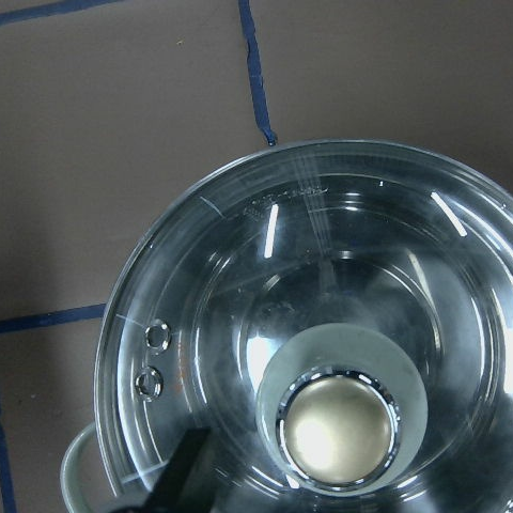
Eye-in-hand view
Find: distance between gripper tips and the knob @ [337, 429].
Roughly 1.4cm
